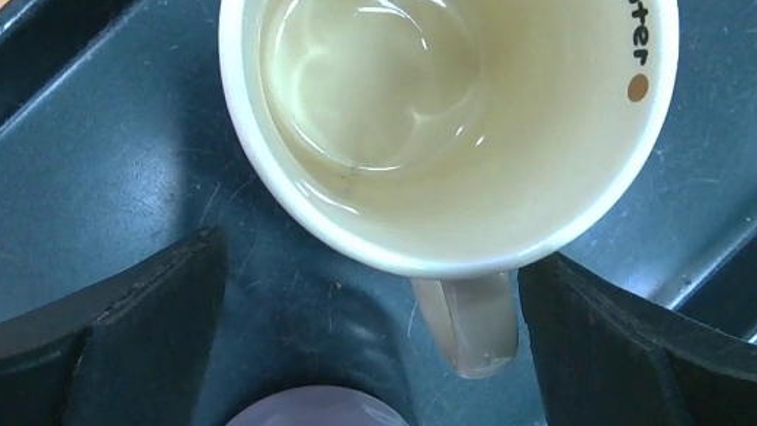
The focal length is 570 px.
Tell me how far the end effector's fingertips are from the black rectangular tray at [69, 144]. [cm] Roughly 10.1 cm.
